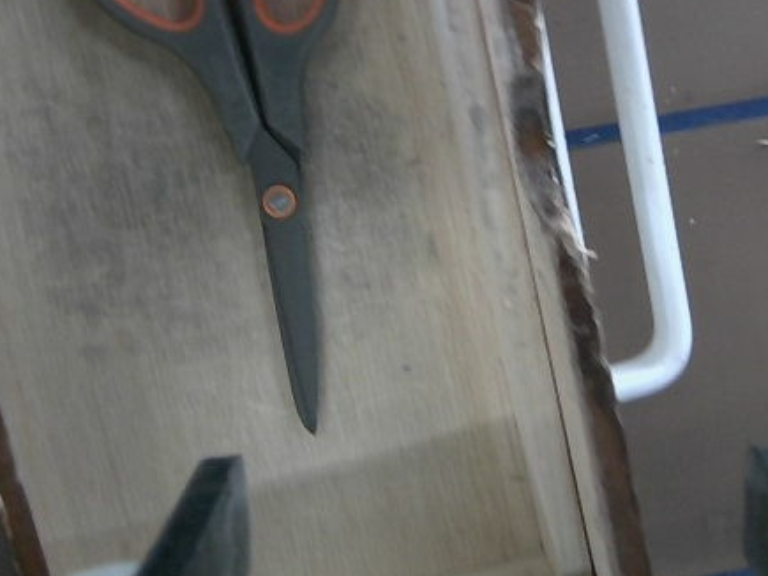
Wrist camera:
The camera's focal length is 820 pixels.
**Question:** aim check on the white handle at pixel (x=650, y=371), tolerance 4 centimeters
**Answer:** no

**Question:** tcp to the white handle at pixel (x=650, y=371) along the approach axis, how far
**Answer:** 9.2 centimeters

